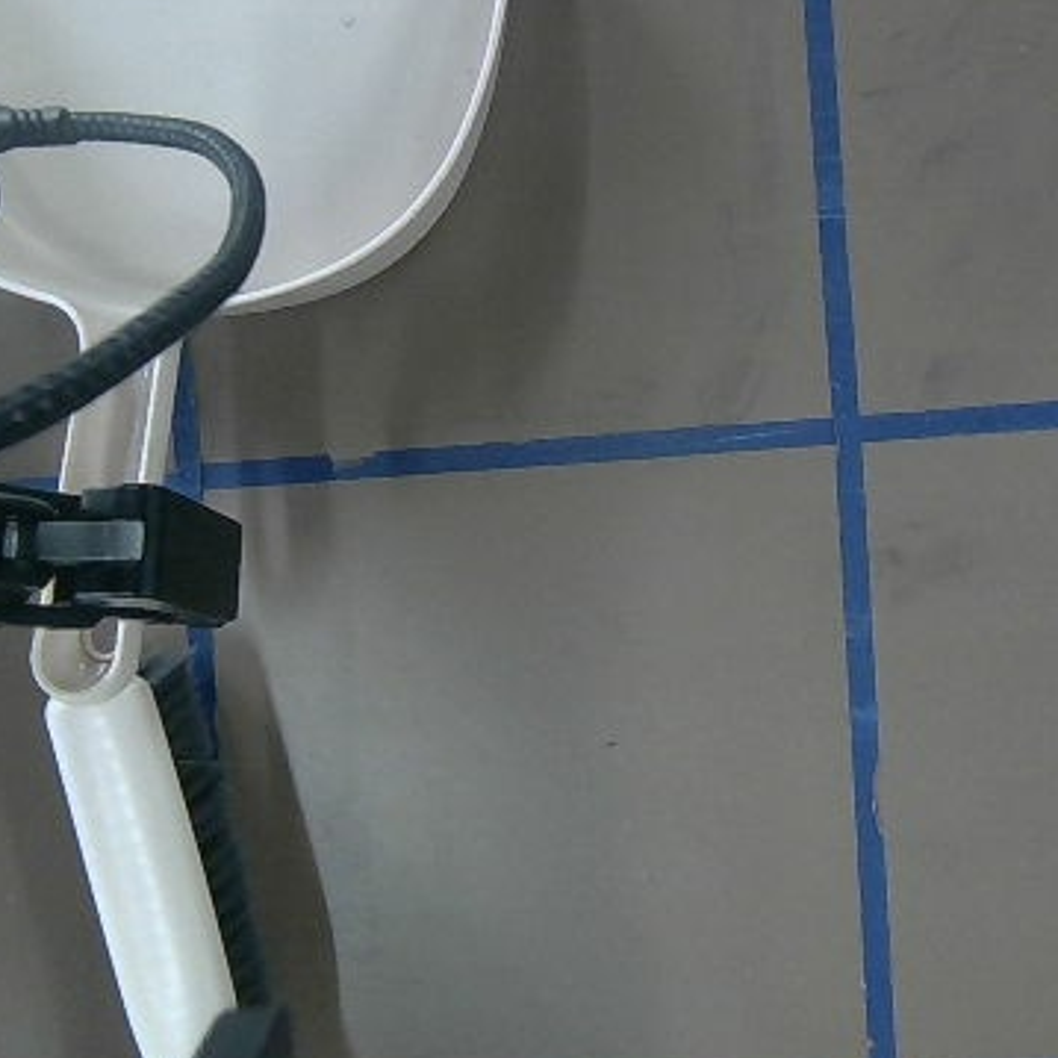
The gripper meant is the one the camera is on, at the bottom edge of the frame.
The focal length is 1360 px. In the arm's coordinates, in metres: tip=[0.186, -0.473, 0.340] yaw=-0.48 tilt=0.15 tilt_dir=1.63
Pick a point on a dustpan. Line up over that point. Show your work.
Dustpan: pixel (322, 27)
Where the gripper would land: (710, 722)
Gap right in the image: about -0.135 m
Gap up in the image: about 0.257 m
Image right, in the arm's axes = (cos(yaw), sin(yaw)) = (cos(-0.48), sin(-0.48)) = (0.887, -0.462)
Image up, in the arm's axes = (-sin(yaw), cos(yaw)) = (0.462, 0.887)
Move = gap right * image right + gap up * image up = -0.135 * (0.887, -0.462) + 0.257 * (0.462, 0.887) = (-0.001, 0.290) m
Target = tip + move = (0.186, -0.473) + (-0.001, 0.290) = (0.185, -0.183) m
Distance to move = sqrt((-0.001)^2 + 0.290^2) = 0.290 m
Lined up already (within 0.02 m)? 0.290 >= 0.02, so no
